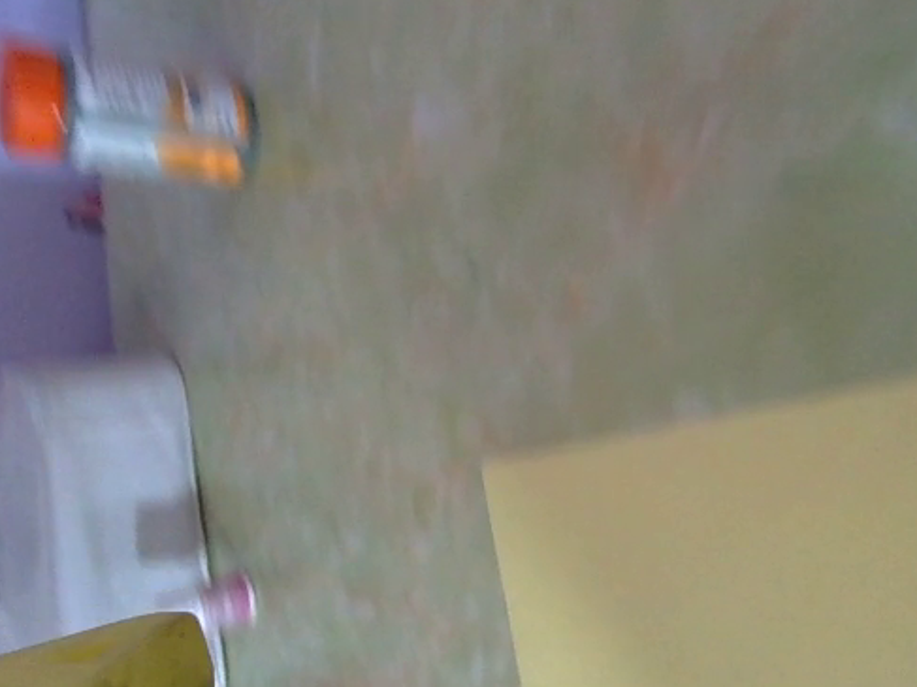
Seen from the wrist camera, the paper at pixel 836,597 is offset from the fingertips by 66 millimetres right.
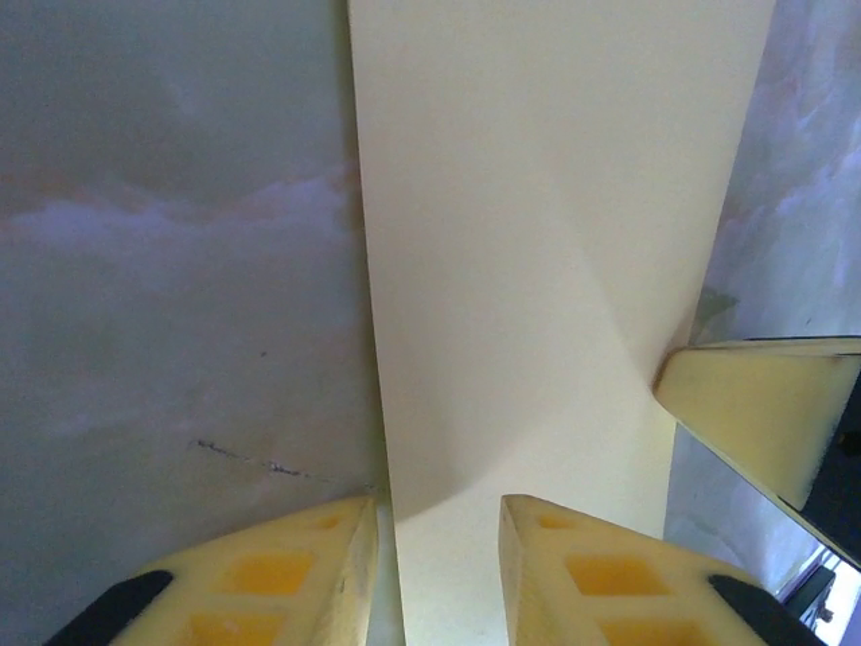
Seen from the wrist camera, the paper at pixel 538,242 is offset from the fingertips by 19 millimetres right.
